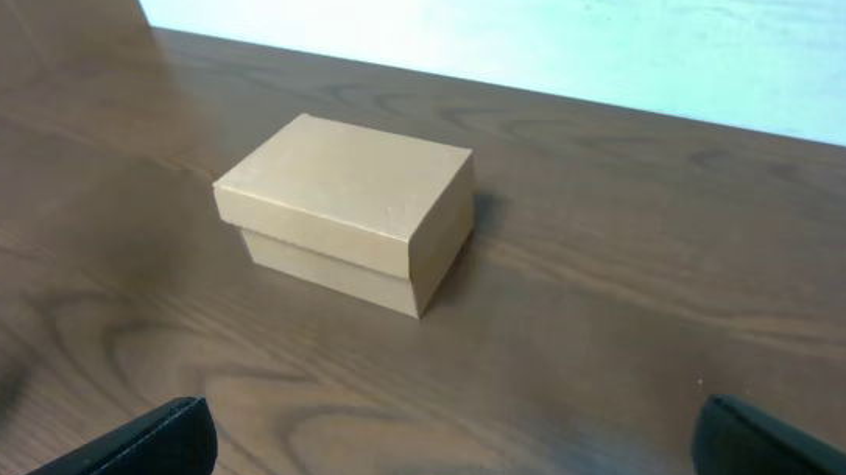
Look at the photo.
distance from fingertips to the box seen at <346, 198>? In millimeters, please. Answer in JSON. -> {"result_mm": 351}
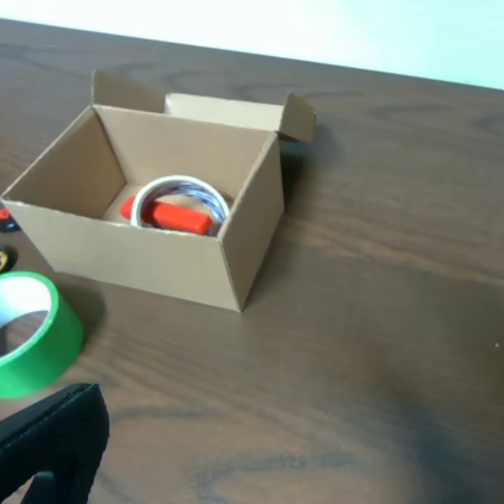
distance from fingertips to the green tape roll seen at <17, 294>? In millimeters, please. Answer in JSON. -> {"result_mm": 386}
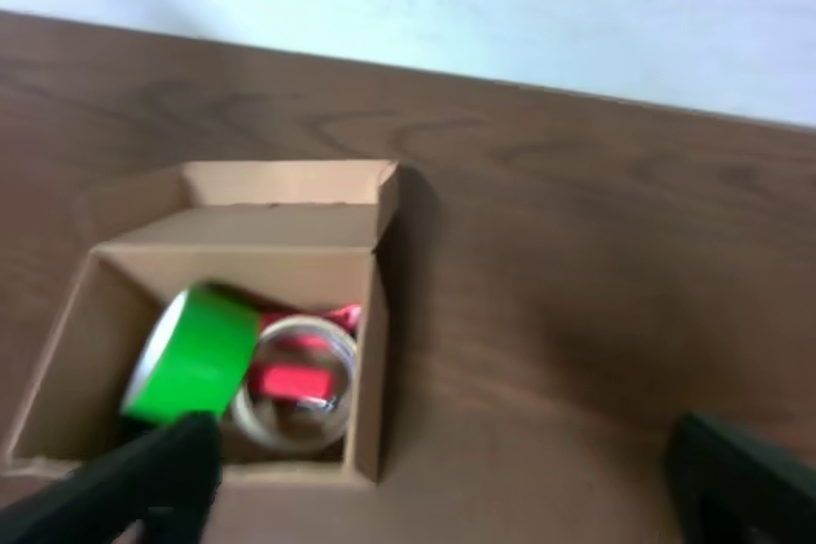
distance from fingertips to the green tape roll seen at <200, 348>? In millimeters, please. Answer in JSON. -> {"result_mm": 272}
